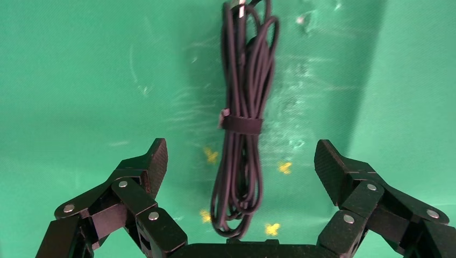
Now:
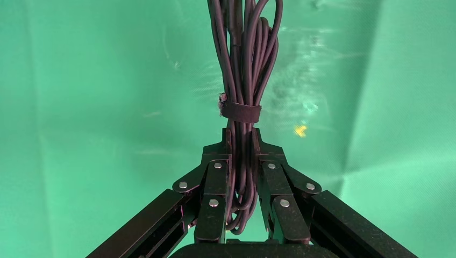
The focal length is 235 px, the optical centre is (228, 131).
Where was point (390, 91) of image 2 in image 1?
[384, 128]
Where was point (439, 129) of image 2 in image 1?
[434, 170]
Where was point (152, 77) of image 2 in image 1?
[118, 103]
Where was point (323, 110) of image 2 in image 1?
[310, 146]
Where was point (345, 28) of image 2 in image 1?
[337, 57]
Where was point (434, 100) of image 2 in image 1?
[430, 140]
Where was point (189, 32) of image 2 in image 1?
[160, 54]
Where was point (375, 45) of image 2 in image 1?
[369, 78]
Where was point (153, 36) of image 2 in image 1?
[118, 57]
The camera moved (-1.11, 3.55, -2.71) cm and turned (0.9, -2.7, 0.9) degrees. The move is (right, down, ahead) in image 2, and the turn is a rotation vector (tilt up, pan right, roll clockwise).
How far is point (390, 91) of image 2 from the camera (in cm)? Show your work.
Match in image 1: (384, 128)
Lens distortion: small
Without the rotation = (384, 128) rotated by (-0.9, 2.7, -0.9) degrees = (400, 129)
Disparity in y = 129 - 91 = 38 px
Pixels from centre = 129 - 131 = -2 px
Depth = (focal length · move down - pixels from centre · move ahead) / disparity = (235 · 3.55 - (-2) · (-2.71)) / 38 = (834.25 - 5.42) / 38 = 828.83 / 38 = 21.8 cm
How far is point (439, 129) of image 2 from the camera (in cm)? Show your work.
Match in image 1: (434, 170)
Lens distortion: small
Without the rotation = (434, 170) rotated by (-0.9, 2.7, -0.9) degrees = (456, 172)
Disparity in y = 172 - 129 = 43 px
Pixels from centre = 172 - 131 = 41 px
Depth = (focal length · move down - pixels from centre · move ahead) / disparity = (235 · 3.55 - 41 · (-2.71)) / 43 = (834.25 - (-111.11)) / 43 = 945.36 / 43 = 22.0 cm
